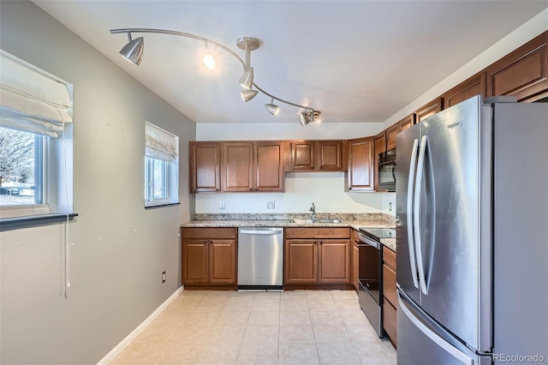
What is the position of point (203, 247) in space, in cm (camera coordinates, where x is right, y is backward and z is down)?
(-95, -357, 87)

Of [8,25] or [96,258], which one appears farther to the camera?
[96,258]

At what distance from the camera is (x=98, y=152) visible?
196 centimetres

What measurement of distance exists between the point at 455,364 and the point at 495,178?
845 millimetres

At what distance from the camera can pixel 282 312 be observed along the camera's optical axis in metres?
2.92

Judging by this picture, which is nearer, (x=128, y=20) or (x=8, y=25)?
(x=8, y=25)

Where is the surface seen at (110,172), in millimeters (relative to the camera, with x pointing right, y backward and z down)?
(-1292, -2107, -78)

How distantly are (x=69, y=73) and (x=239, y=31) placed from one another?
112 cm

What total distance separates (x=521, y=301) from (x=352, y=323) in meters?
1.83

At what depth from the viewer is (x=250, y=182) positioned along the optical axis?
12.7ft

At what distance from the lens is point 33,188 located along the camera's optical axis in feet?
5.21

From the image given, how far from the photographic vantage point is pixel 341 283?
354 cm

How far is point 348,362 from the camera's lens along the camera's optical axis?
2.09 meters

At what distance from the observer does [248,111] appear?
3535mm

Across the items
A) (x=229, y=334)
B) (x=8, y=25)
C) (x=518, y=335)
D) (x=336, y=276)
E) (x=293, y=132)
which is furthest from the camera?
(x=293, y=132)

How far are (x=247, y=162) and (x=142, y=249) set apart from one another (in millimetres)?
1843

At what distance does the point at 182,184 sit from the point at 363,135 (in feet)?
9.22

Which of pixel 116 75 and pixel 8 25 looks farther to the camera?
pixel 116 75

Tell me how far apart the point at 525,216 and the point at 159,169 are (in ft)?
10.7

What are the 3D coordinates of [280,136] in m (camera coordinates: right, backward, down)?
(0.10, -4.16, -0.72)

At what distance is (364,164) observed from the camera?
370cm

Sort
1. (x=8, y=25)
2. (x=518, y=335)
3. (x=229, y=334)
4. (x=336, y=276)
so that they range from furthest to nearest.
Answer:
1. (x=336, y=276)
2. (x=229, y=334)
3. (x=8, y=25)
4. (x=518, y=335)

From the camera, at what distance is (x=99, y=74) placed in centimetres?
198
